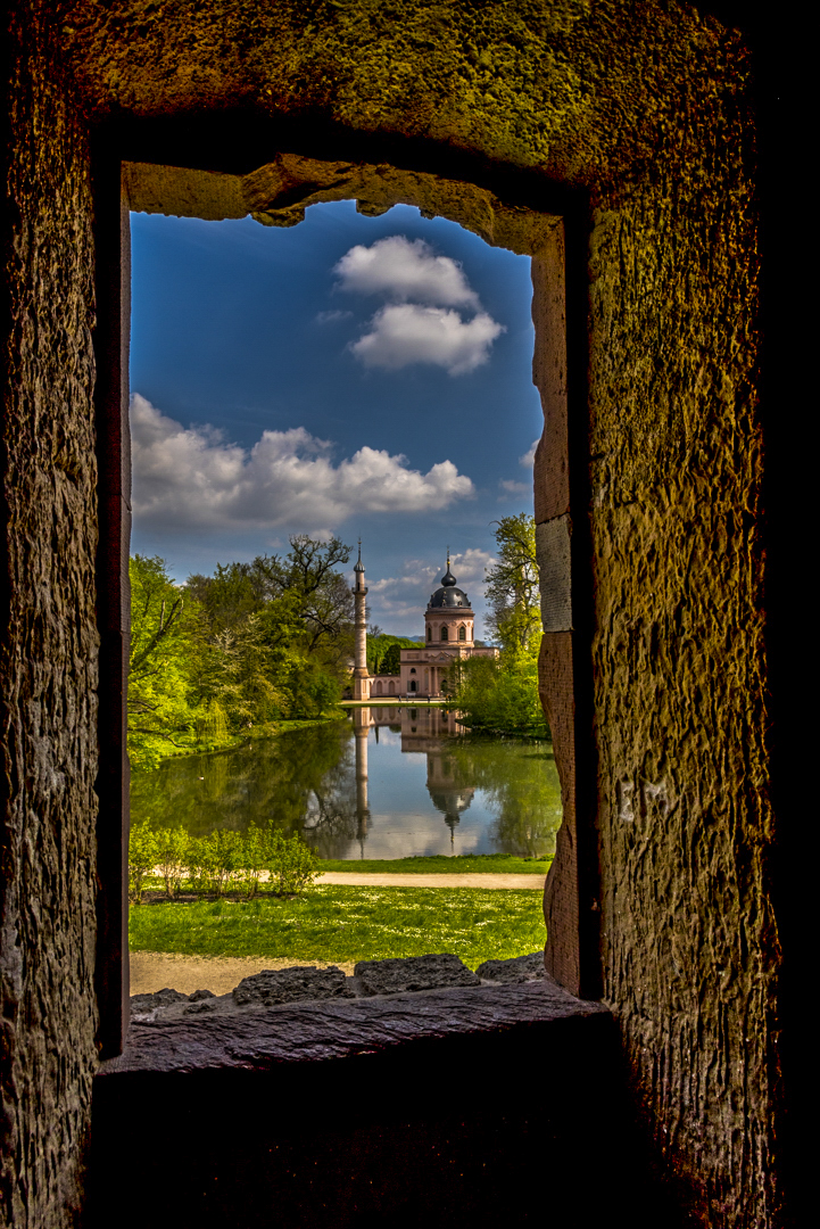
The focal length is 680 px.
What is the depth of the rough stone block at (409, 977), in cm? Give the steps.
Endpoints: (356, 979), (468, 968)
Physical size ≈ 32.4 cm
Size in pixels = √((468 - 356)² + (979 - 968)²) = 113 px
Depth = focal length · physical size / size in pixels = 680 · 32.4 / 113 = 195.0 cm
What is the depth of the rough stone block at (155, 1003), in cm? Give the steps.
Endpoints: (130, 1009), (189, 996)
Physical size ≈ 16.9 cm
Size in pixels = √((189 - 130)² + (1009 - 996)²) = 60 px
Depth = focal length · physical size / size in pixels = 680 · 16.9 / 60 = 191.5 cm
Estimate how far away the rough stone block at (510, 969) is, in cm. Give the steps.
Endpoints: (477, 976), (544, 965)
Physical size ≈ 20.3 cm
Size in pixels = √((544 - 477)² + (976 - 965)²) = 68 px
Depth = focal length · physical size / size in pixels = 680 · 20.3 / 68 = 203.0 cm
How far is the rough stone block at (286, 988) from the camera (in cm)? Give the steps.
Endpoints: (233, 990), (346, 979)
Physical size ≈ 31.7 cm
Size in pixels = √((346 - 233)² + (990 - 979)²) = 114 px
Depth = focal length · physical size / size in pixels = 680 · 31.7 / 114 = 189.1 cm
